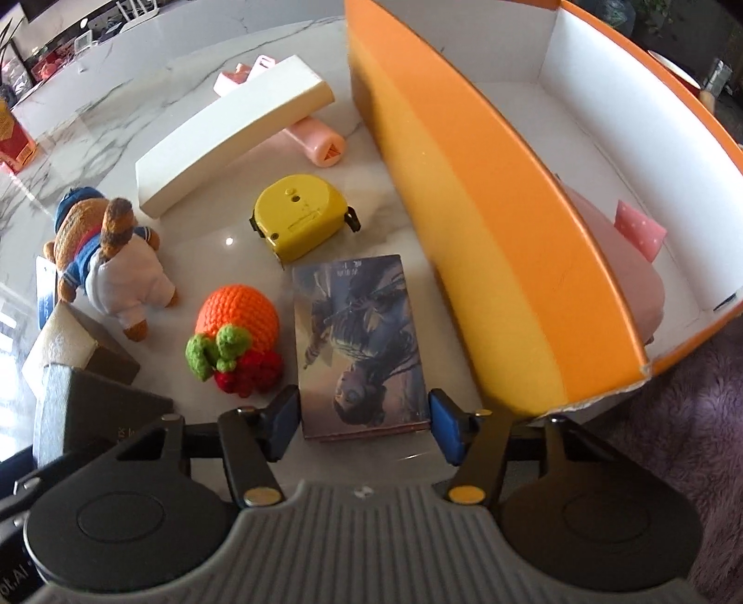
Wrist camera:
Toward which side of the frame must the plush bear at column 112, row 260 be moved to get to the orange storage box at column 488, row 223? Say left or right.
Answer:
Right
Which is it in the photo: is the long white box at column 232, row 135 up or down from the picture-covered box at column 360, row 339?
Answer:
Up
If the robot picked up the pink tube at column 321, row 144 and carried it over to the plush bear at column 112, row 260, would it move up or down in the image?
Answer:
Down
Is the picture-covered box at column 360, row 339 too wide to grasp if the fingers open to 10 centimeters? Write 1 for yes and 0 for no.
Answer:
0
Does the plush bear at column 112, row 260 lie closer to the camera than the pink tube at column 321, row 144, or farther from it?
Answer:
Closer
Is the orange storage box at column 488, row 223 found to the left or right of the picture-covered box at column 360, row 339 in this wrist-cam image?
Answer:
Right
